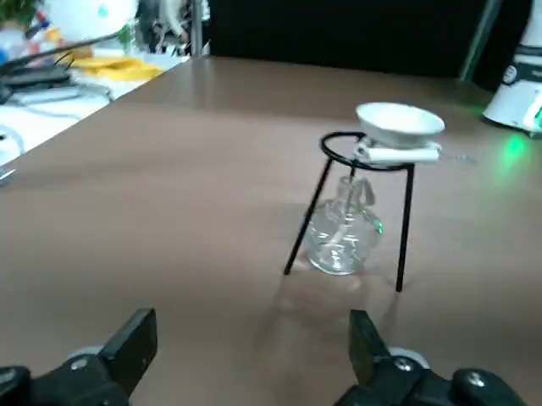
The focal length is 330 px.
Would lining up on the alcohol lamp located at 342,236 mean heading right? Return a boolean.
True
Would lining up on the clay triangle located at 399,152 mean heading right? Return a boolean.
True
Ignoring left-right and up-down, how far ahead of the fingers along the tool axis is the clay triangle located at 399,152?
Approximately 0.106 meters
Still short of the alcohol lamp located at 342,236 after the jaws advance 0.3 meters straight ahead? Return a boolean.
False
If I want the jaws centered on the clay triangle located at 399,152 vertically in the wrist view, how far up or down do I go?
0.080 meters up
